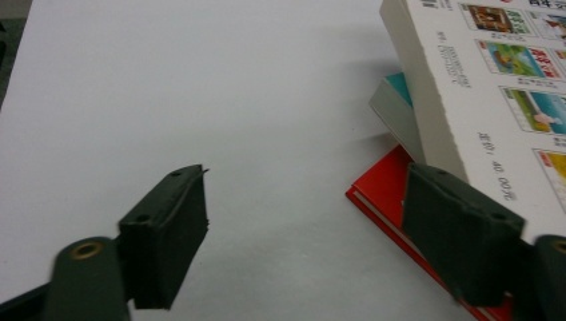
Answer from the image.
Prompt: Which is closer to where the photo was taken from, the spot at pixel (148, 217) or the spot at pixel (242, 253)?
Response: spot at pixel (148, 217)

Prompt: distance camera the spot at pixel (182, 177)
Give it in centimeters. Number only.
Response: 8.6

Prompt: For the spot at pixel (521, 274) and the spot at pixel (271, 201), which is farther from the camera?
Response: spot at pixel (271, 201)

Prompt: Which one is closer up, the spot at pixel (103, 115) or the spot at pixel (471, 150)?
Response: spot at pixel (471, 150)

